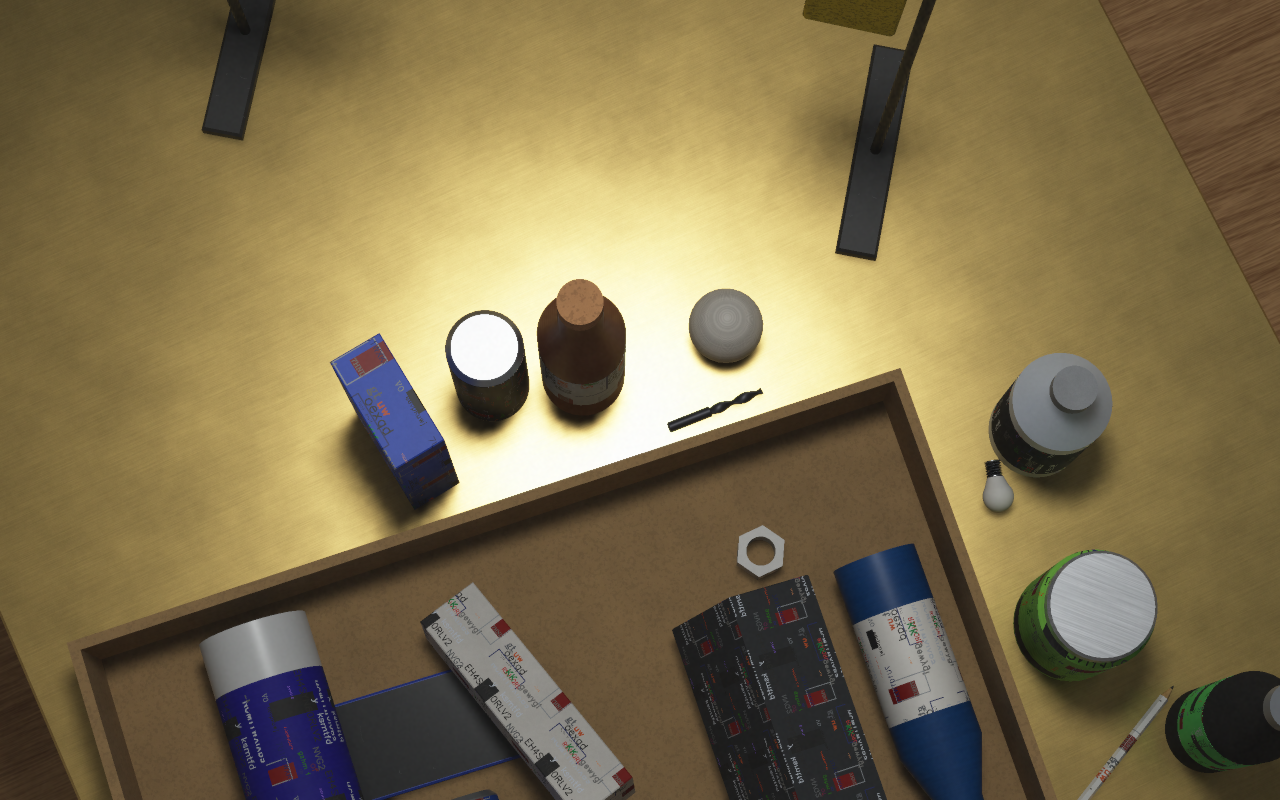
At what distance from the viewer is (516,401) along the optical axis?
1.794m

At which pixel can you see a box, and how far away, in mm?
(396, 420), 1652 mm

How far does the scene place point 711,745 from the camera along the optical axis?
1763mm

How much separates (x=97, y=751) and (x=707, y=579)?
0.445 m

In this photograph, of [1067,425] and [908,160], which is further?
[908,160]

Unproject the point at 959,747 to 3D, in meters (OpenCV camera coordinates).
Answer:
(0.217, 0.236, 1.733)

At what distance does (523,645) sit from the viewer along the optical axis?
68.83 inches

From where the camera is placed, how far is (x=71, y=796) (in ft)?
8.044

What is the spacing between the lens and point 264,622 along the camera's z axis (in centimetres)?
172.6

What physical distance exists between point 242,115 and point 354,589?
358 mm

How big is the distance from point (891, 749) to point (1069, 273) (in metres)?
0.371

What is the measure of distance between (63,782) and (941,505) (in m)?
1.080

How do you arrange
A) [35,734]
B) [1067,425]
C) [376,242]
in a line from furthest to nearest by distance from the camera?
[35,734], [376,242], [1067,425]

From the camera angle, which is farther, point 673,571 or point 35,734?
point 35,734

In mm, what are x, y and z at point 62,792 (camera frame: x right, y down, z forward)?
(-556, 378, 2453)

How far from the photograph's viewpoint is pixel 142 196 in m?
1.861

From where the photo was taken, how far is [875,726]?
1.792 m

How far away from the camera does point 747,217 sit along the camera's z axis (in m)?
1.864
